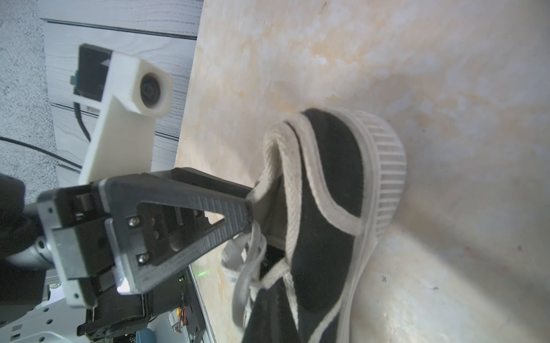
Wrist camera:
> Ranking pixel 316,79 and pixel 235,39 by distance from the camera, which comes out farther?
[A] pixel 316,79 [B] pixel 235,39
B
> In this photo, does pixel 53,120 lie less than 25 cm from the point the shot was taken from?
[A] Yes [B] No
B
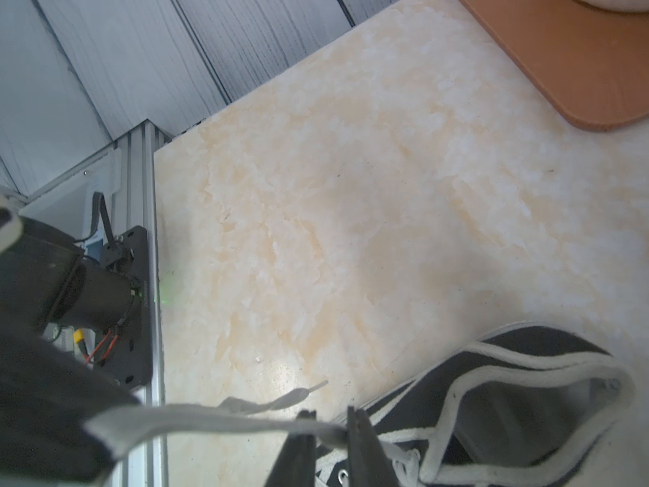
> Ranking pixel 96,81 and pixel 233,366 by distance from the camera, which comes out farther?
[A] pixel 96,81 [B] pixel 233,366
A
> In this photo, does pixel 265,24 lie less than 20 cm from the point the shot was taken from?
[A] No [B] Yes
A
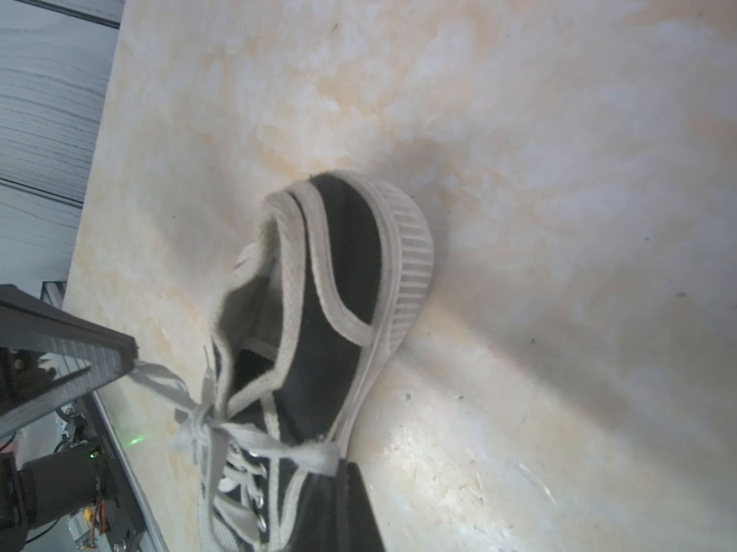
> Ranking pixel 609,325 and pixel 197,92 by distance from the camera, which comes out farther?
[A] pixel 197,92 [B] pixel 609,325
A
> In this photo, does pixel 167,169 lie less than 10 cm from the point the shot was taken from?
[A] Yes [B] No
B
